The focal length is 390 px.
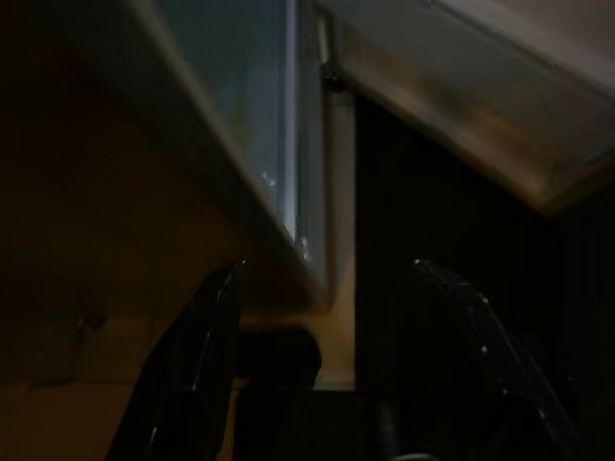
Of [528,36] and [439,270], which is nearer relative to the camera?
[439,270]

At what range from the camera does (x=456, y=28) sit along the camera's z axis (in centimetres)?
37.6

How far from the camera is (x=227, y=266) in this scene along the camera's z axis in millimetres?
104

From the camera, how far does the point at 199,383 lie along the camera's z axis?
68 mm

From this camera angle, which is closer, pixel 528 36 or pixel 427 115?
pixel 528 36

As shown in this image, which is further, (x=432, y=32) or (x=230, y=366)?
(x=432, y=32)

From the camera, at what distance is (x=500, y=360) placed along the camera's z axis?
0.070 meters

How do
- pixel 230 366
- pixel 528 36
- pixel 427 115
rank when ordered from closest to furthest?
pixel 230 366, pixel 528 36, pixel 427 115

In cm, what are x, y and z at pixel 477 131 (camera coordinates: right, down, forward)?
(23.1, -13.6, 54.1)

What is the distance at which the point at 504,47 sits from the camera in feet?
1.236

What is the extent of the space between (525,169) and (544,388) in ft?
1.784

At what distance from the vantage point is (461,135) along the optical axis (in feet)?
1.850

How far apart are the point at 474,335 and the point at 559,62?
40.8 cm

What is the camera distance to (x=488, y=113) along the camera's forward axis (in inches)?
19.55

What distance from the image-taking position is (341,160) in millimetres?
679

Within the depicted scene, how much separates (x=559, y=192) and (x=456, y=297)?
0.525 metres

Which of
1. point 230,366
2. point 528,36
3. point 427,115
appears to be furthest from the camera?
point 427,115

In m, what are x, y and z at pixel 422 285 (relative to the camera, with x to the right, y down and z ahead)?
(0.028, 0.014, 0.097)

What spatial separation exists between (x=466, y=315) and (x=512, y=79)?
1.367ft

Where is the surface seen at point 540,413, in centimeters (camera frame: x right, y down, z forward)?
(3.7, 3.0, 6.2)

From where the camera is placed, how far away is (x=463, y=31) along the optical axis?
1.233ft

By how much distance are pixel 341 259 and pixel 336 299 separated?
0.215 ft
